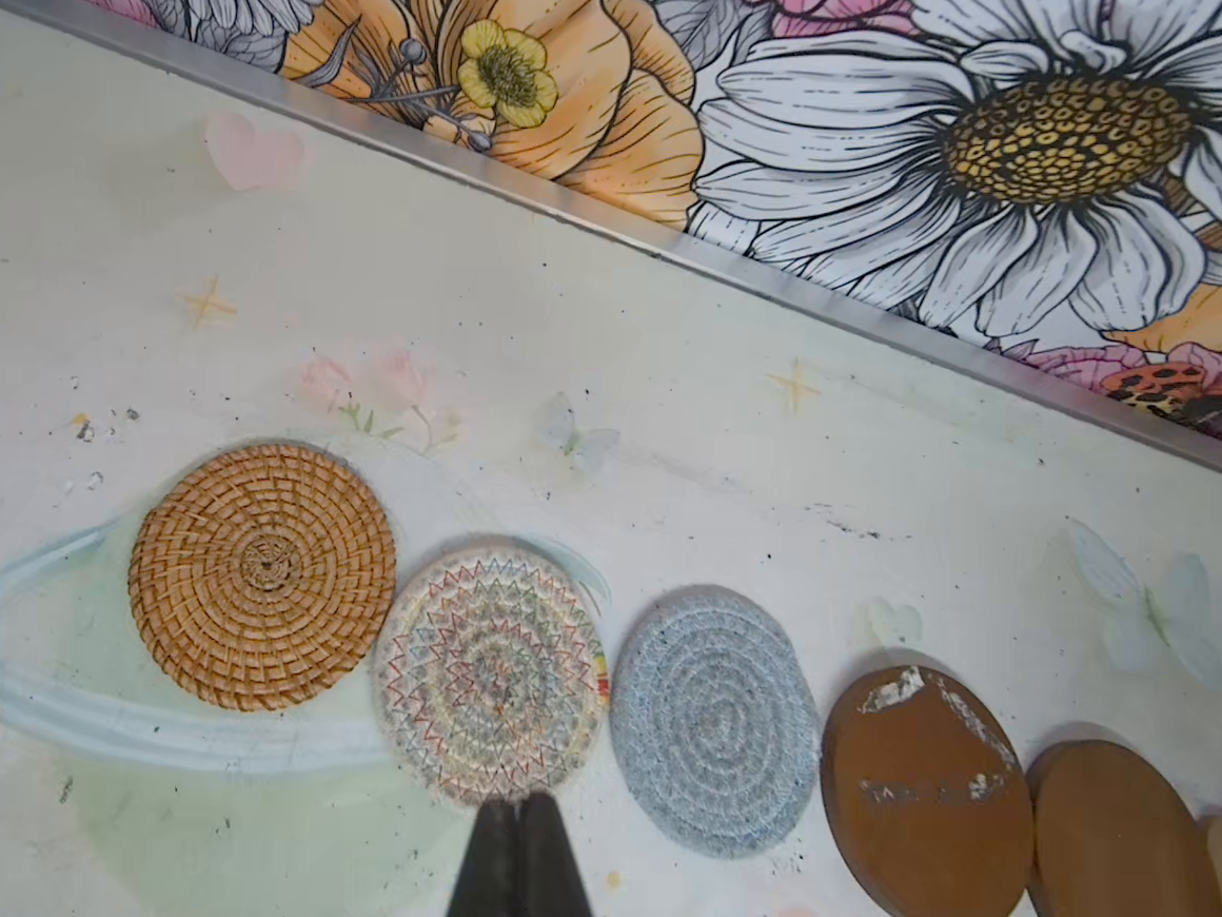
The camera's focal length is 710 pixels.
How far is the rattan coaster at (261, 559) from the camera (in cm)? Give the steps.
Actual span ~ 10.7 cm
Opposite edges: (178, 485), (351, 669)
Apparent span = sqrt((351 - 178)**2 + (669 - 485)**2) = 253 px
Depth = focal length * actual span / apparent span = 710 * 10.7 / 253 = 30.0 cm
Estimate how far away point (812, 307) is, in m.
0.462
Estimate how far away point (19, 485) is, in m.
0.300
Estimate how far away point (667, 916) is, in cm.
29.9
